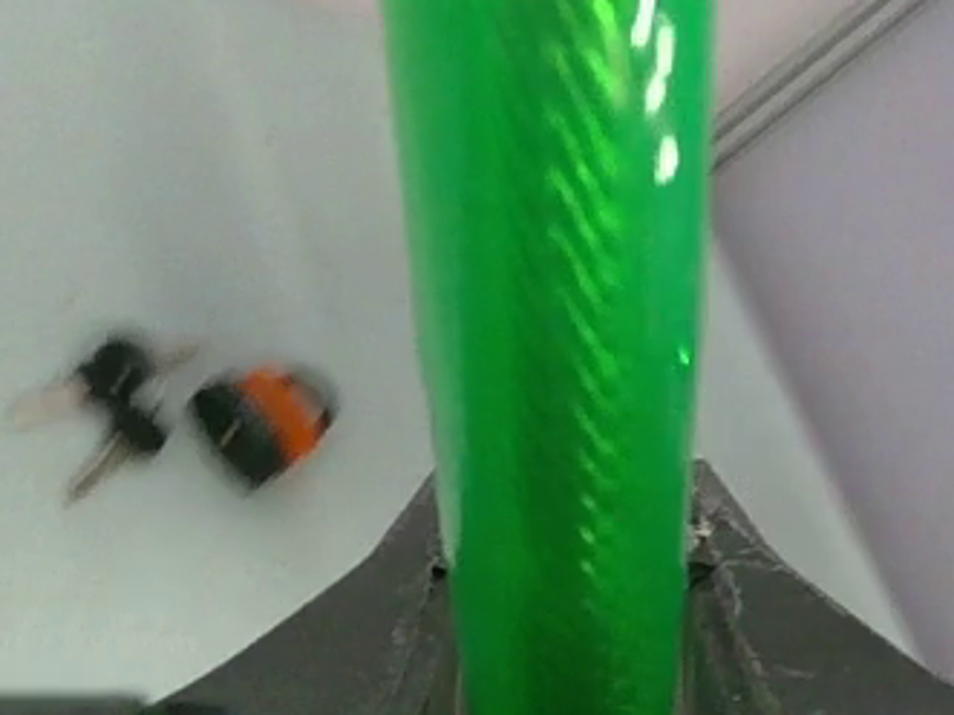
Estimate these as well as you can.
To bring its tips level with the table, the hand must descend 11.4 inches.
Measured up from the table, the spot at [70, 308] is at 0.0 inches.
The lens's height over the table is 14.7 inches.
